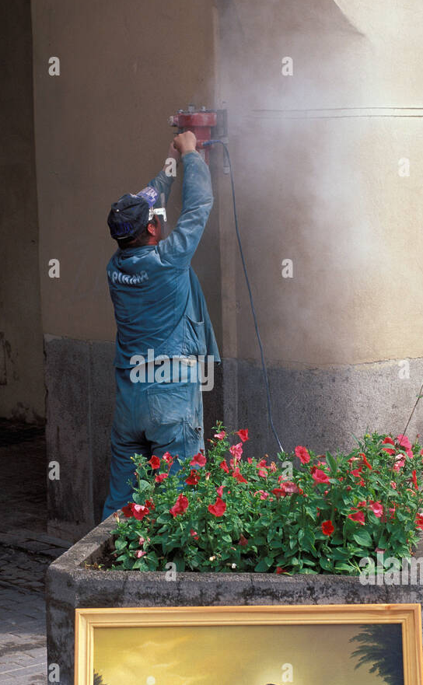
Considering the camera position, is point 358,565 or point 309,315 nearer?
point 358,565

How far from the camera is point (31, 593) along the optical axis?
22.7 ft

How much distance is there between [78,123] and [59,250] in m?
0.81

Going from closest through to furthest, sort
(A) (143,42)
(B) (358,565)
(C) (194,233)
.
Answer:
(B) (358,565) < (C) (194,233) < (A) (143,42)

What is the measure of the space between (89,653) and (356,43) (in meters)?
3.88

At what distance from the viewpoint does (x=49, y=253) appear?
8214 millimetres

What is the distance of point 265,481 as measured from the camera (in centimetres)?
475

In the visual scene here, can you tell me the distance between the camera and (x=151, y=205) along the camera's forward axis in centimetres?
622

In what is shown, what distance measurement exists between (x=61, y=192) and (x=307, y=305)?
6.70 feet

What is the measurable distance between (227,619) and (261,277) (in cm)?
321

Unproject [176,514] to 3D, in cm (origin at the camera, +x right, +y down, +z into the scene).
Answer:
(-12, 60, 445)

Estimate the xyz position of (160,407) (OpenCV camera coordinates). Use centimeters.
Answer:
(-25, 32, 619)

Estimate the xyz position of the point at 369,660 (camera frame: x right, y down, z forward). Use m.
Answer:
(0.49, 0.98, 3.93)

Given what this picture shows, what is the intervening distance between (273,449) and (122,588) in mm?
2761

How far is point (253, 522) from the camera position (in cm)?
443

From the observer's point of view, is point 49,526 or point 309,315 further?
point 49,526

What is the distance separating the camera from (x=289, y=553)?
4.30 metres

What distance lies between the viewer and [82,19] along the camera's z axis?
25.5 ft

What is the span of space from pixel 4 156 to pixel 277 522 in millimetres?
8502

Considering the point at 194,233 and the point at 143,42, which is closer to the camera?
the point at 194,233

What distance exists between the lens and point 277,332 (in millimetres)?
6936

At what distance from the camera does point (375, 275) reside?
6822mm

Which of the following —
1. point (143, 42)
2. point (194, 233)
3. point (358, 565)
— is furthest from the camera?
point (143, 42)
